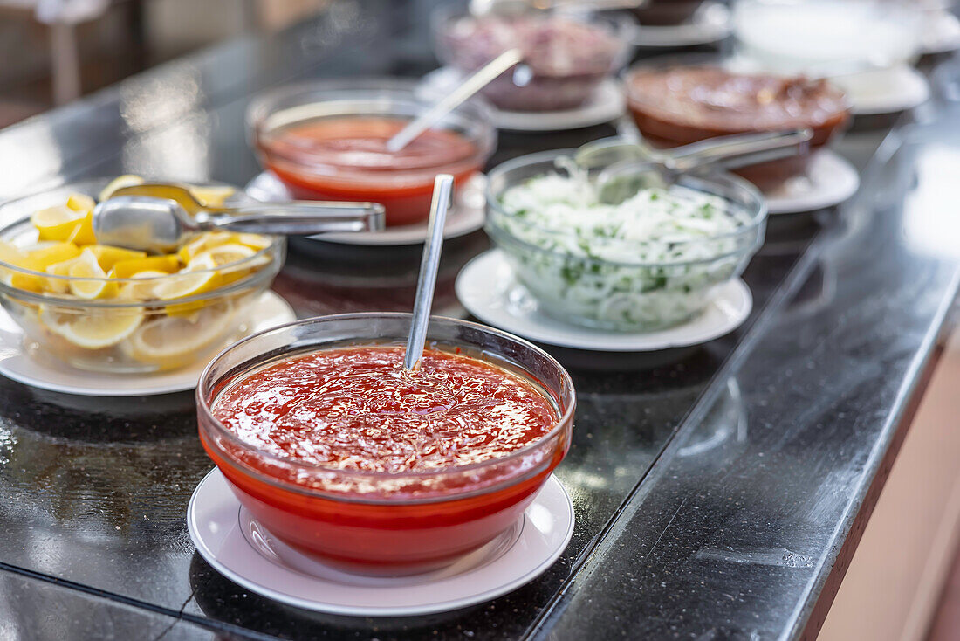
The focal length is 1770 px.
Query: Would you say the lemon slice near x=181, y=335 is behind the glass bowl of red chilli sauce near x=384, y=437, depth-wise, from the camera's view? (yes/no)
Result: Yes.
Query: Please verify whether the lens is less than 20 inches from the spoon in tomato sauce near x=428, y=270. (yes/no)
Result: No.
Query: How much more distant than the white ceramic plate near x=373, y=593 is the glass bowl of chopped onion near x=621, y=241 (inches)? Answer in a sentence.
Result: The glass bowl of chopped onion near x=621, y=241 sits 9.6 inches further back.
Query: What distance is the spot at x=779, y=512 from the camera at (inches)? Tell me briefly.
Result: Roughly 37.1 inches from the viewpoint.
